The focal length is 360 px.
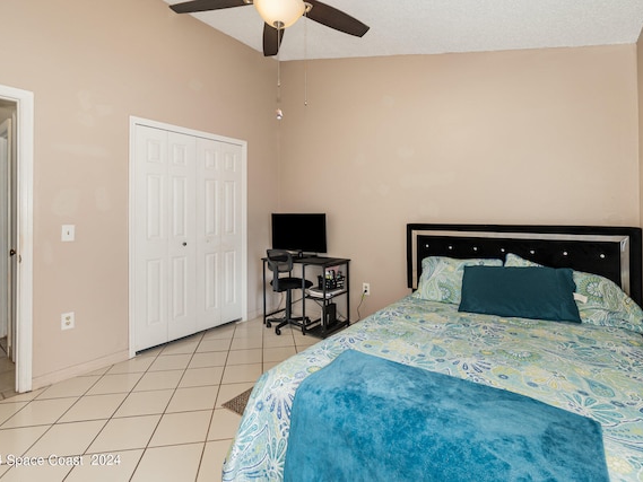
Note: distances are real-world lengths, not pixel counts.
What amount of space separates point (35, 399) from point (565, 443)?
2.94m

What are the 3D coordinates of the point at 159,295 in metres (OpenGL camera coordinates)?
(-1.48, -0.50, -3.29)

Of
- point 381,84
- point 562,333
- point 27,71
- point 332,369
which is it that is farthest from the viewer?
point 381,84

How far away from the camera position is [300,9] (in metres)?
1.76

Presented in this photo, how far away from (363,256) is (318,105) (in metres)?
1.79

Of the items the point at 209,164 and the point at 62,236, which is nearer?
the point at 62,236

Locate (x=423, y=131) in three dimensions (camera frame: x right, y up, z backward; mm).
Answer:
(969, 1043, -3409)

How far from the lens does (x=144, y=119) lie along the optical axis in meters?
3.08

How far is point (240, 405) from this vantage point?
2305mm

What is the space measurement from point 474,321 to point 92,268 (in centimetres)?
281

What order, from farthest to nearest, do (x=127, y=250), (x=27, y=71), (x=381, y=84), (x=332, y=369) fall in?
(x=381, y=84), (x=127, y=250), (x=27, y=71), (x=332, y=369)

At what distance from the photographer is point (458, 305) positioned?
2666 mm

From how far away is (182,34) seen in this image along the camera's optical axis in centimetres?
331

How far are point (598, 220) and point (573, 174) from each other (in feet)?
1.30

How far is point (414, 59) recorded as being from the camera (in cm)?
343

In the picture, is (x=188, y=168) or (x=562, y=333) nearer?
(x=562, y=333)

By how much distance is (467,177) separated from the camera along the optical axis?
3.21 m

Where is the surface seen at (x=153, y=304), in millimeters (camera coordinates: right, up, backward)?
(-1519, -572, -3237)

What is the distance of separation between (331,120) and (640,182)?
2742 mm

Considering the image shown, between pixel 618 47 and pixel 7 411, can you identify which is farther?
pixel 618 47

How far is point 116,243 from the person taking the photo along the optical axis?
2.95m

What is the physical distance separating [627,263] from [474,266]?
1.07 metres

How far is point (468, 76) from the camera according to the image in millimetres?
3170
